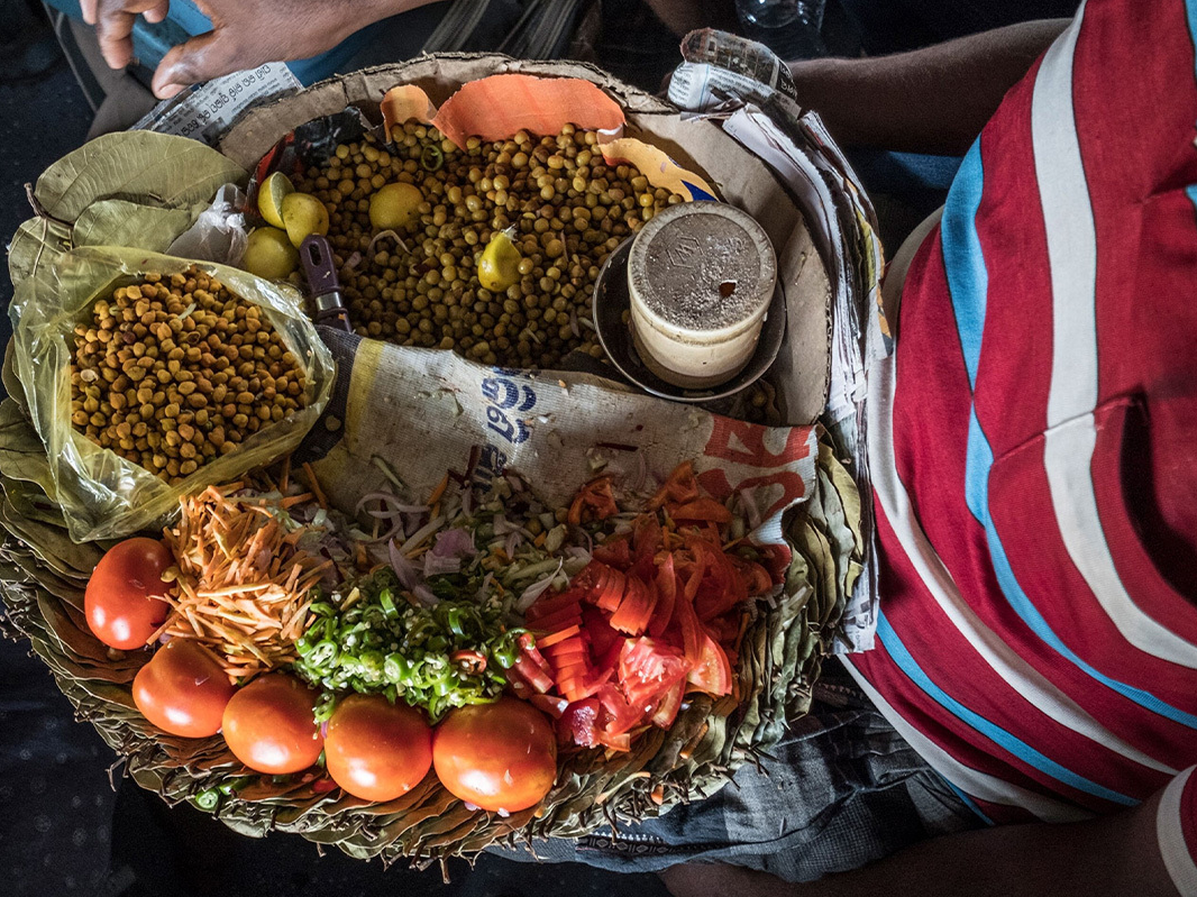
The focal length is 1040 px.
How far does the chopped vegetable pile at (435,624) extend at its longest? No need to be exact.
13 inches
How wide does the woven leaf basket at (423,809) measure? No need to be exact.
16 inches
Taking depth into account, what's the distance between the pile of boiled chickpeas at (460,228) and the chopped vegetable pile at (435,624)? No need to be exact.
11 inches
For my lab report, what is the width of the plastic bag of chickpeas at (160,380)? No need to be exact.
7 inches
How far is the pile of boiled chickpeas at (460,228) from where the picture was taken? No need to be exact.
27 inches
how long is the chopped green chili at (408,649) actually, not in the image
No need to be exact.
4 inches
